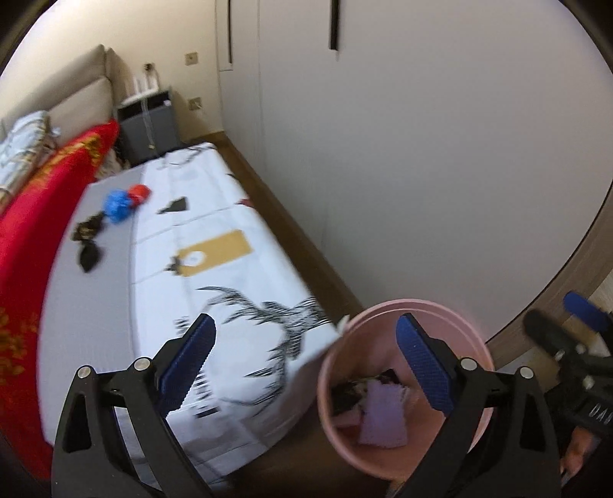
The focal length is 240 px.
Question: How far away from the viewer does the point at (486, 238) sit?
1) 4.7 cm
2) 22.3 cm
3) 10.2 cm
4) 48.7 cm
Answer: 2

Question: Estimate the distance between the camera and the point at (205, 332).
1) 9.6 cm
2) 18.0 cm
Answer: 1

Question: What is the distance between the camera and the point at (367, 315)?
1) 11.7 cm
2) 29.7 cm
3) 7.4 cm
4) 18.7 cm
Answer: 2

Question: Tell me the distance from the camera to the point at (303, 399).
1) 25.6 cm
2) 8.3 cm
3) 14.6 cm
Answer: 1

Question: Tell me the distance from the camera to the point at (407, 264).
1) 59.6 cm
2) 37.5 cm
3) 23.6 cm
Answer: 2

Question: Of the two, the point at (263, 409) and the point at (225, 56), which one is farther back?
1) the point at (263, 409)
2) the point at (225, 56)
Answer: 2

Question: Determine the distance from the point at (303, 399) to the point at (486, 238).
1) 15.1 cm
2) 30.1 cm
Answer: 2

